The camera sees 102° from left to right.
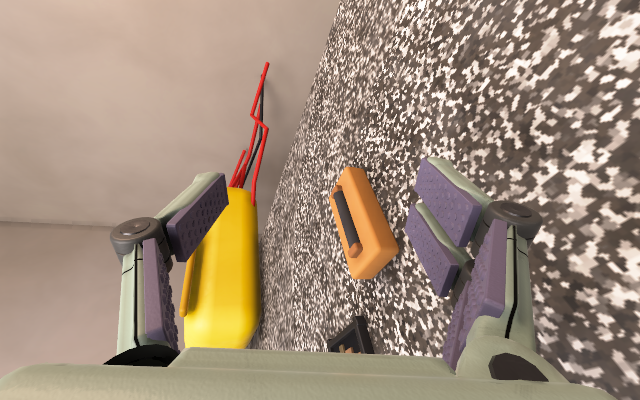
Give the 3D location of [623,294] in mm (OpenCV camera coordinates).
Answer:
(144, 45, 123)

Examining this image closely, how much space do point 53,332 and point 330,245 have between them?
1.832 metres

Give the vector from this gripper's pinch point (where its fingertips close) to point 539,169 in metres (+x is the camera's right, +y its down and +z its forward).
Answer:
(0.136, -0.019, 0.030)

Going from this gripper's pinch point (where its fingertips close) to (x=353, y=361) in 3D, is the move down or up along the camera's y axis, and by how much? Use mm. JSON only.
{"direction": "down", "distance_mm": 25}

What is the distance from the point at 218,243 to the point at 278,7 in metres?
1.005

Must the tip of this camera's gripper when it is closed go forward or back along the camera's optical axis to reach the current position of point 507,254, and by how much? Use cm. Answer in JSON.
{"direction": "back", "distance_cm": 6.6}

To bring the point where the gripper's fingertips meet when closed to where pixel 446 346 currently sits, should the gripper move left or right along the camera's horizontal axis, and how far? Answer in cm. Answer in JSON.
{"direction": "right", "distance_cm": 3.9}

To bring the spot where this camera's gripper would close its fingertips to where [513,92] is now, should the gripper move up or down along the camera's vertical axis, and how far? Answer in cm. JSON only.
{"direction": "up", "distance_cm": 7.4}

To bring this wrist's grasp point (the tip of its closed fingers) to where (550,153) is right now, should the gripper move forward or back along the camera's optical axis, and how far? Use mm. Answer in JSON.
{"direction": "forward", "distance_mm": 25}

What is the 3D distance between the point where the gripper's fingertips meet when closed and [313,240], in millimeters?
374

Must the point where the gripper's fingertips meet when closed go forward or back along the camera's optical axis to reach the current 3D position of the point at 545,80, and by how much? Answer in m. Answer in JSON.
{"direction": "forward", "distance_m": 0.032}

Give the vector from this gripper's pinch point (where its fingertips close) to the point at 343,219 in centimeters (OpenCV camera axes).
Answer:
(2.8, 2.3, 17.9)

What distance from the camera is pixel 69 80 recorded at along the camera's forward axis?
1.156 meters

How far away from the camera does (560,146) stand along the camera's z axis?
152 millimetres

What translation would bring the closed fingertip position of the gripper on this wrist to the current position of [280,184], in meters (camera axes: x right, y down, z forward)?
(-0.120, -0.047, 0.662)

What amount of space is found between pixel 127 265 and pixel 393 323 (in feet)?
0.838

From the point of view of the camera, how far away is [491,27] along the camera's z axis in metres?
0.199

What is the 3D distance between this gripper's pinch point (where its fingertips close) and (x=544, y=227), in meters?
0.137

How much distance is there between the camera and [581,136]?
143mm

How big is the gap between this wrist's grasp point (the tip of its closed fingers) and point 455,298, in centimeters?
7.2
